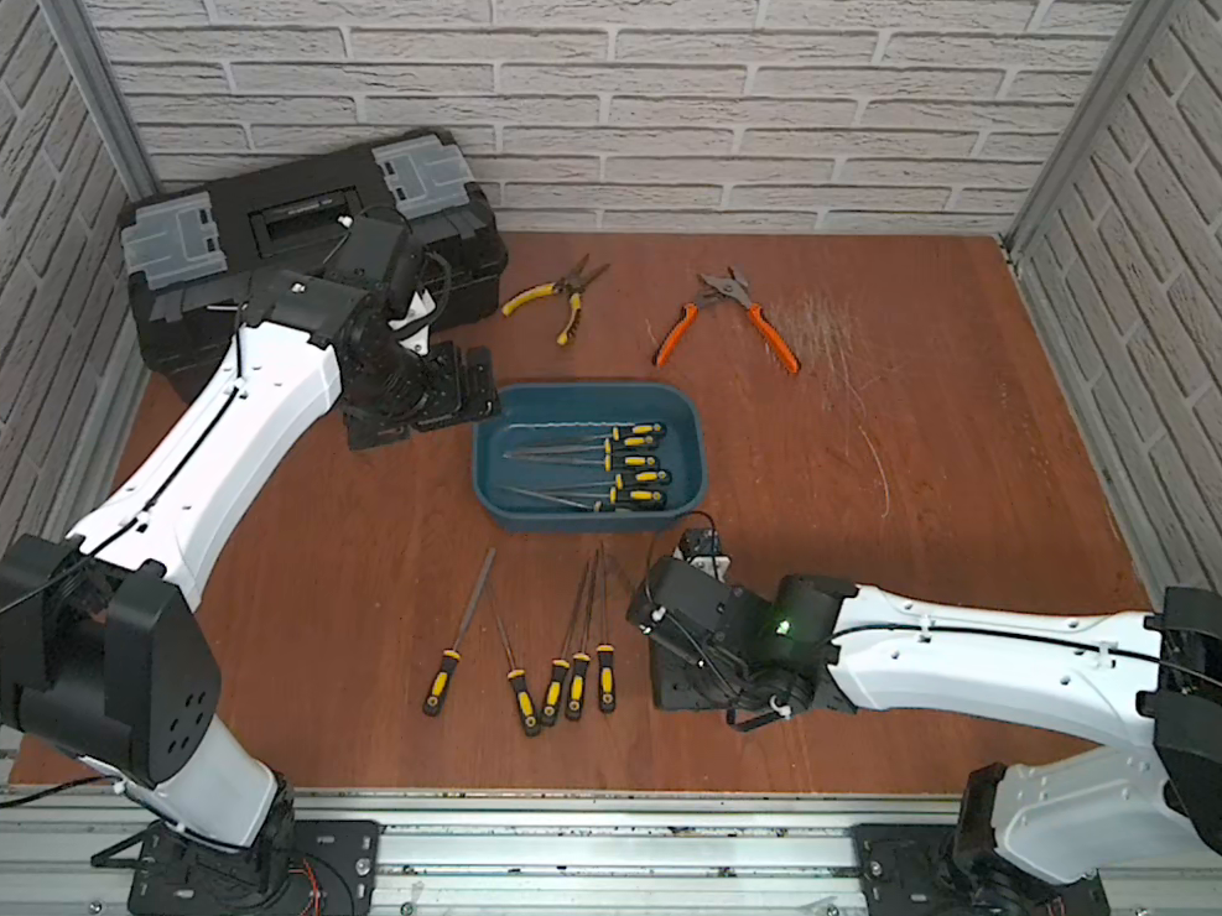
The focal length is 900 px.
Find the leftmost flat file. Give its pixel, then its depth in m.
(437, 692), 0.838 m
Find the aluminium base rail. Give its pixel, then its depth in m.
(556, 901), 0.750 m
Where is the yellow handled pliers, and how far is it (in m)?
(575, 281), 1.173 m
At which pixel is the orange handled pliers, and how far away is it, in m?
(715, 291), 1.163 m
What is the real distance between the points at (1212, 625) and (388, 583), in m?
0.693
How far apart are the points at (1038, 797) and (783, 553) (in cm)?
35.6
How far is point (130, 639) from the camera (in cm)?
42.5
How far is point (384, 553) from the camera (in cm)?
94.3
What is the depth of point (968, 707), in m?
0.525
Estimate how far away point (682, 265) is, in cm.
120.4
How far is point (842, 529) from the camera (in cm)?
96.4
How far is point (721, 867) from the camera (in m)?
0.771
